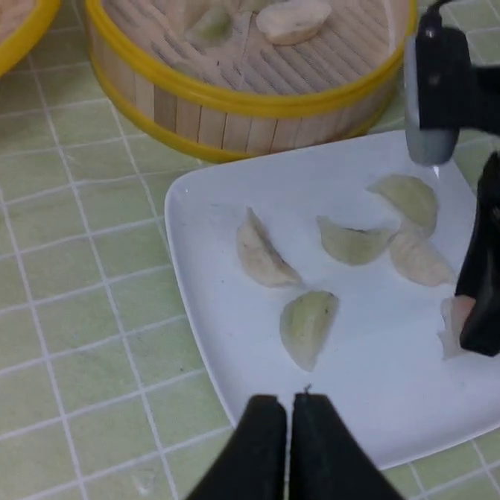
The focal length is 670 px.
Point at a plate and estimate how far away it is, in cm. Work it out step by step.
Pixel: (214, 247)
Opposite edges: (311, 148), (419, 457)
Size in pixels = sqrt((419 - 311)^2 + (457 - 148)^2) = 327 px
Real size: about 23.3 cm
Depth = focal length * real size / size in pixels = 670 * 23.3 / 327 = 47.7 cm
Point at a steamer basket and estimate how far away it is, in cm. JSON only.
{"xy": [243, 96], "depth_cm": 45.5}
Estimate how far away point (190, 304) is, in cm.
43.2
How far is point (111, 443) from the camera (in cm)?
40.0
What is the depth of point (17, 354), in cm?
41.6
